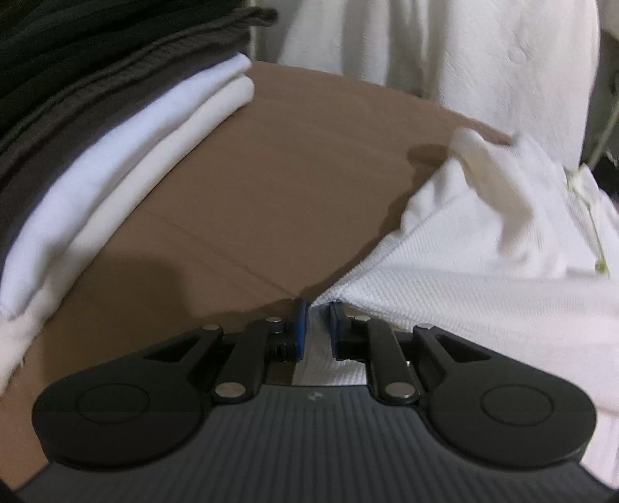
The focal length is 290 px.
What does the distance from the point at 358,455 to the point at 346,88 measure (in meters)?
0.418

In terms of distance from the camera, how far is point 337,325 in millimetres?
110

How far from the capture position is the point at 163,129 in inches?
7.34

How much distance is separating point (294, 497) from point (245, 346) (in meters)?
0.054

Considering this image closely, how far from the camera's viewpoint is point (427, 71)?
504mm

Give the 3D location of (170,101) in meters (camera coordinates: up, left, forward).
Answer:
(0.115, 0.112, 0.184)

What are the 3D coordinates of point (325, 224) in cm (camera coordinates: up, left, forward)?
(1.8, -0.8, 20.6)

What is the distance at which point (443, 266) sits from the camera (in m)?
0.170

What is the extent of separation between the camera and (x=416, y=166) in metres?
0.261

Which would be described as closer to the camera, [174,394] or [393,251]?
[174,394]

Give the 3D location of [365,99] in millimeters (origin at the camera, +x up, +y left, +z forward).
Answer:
(201, -68, 346)

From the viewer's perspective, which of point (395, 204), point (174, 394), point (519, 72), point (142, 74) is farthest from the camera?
point (519, 72)

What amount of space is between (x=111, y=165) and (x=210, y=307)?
115mm

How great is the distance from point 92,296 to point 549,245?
0.345 metres

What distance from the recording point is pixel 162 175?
0.208 meters

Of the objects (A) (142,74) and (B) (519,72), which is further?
(B) (519,72)

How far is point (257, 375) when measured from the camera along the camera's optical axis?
0.070 meters

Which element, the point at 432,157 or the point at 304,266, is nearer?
the point at 304,266

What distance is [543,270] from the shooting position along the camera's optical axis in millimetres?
169

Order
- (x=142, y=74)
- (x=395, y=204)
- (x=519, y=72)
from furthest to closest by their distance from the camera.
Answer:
(x=519, y=72) → (x=395, y=204) → (x=142, y=74)

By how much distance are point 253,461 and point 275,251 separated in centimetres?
15.0

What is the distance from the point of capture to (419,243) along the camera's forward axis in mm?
177

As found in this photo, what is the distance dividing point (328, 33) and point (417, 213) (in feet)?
2.155
